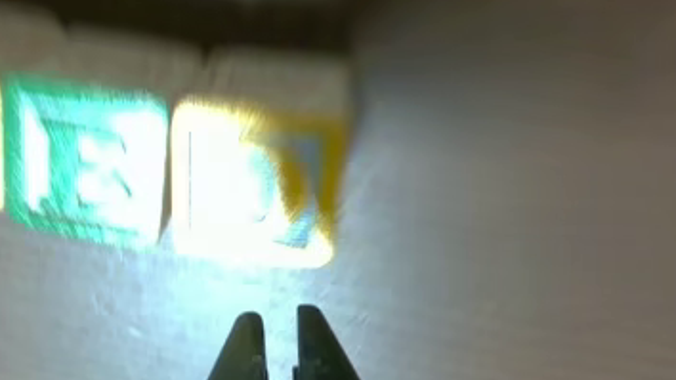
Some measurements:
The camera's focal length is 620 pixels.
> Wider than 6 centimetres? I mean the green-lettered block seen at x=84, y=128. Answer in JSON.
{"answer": false}
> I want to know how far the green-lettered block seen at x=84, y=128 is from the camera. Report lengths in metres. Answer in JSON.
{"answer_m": 0.106}
